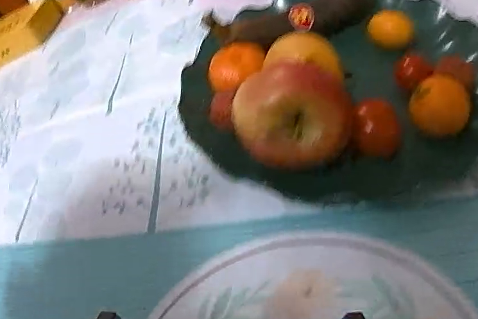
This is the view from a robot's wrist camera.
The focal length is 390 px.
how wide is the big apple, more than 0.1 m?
no
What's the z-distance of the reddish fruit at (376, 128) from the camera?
0.208 m
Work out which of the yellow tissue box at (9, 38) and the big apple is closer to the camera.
the big apple
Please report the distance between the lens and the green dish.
0.207 m
